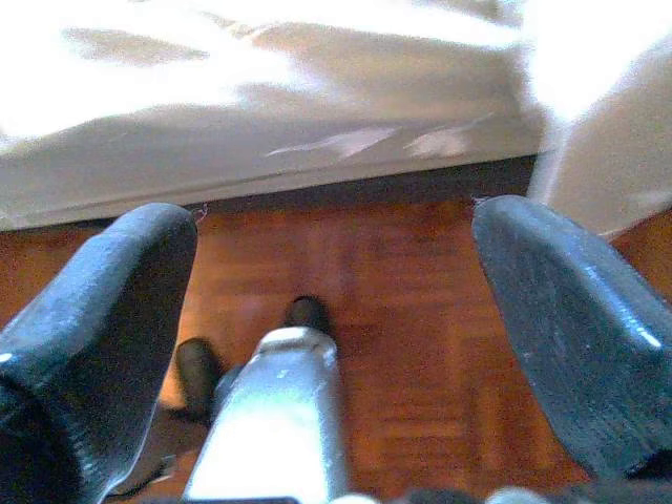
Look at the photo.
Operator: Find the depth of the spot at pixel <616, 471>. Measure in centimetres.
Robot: 6.0
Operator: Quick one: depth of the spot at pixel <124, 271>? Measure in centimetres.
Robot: 6.6
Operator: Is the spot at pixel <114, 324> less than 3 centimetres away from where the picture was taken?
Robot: no
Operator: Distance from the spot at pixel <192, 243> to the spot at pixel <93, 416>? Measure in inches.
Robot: 1.8
